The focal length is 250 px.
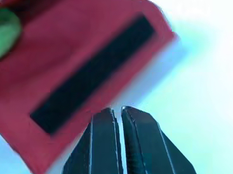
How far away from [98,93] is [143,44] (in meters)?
0.062

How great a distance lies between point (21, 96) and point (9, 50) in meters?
0.042

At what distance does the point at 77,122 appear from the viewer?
0.575 ft

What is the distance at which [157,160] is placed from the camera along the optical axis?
0.066 m

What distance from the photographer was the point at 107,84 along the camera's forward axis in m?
0.190

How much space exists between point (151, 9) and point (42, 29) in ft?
0.316

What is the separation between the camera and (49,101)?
173 millimetres

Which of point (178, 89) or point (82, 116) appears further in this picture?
point (178, 89)

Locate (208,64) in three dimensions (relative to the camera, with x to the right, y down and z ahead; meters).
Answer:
(0.091, -0.022, 0.258)

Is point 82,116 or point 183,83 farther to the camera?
point 183,83

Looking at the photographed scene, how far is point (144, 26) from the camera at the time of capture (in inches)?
8.66

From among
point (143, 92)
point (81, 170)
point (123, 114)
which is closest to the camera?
point (81, 170)

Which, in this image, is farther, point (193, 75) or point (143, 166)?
point (193, 75)

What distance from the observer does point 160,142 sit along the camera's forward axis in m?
0.072

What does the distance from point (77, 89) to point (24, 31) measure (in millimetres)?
68

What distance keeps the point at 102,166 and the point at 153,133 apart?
2.0 cm

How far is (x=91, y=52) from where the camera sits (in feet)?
0.648

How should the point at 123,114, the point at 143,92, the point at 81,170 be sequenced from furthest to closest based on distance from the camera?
the point at 143,92 > the point at 123,114 > the point at 81,170

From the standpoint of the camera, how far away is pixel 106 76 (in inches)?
7.46

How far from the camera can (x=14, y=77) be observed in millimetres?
178

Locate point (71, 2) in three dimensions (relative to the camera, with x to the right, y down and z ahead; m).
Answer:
(-0.038, -0.071, 0.210)

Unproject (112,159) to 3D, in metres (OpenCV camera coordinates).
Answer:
(-0.001, 0.019, 0.066)

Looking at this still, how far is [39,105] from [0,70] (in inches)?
1.64
